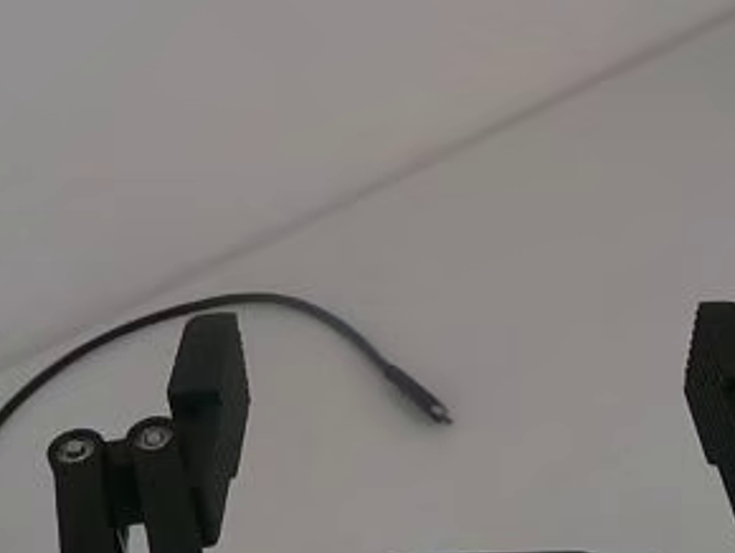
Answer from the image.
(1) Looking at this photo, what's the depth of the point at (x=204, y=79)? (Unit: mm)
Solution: The depth is 497mm.
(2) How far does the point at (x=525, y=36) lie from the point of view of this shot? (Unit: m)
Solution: Looks like 0.592m.
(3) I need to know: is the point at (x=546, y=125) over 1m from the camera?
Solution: No.
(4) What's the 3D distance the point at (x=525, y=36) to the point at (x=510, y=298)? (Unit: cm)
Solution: My estimate is 23.6cm.
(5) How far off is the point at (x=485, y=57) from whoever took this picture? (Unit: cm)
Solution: 58.2cm from the camera.
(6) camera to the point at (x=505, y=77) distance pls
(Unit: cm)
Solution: Its depth is about 59.5cm.
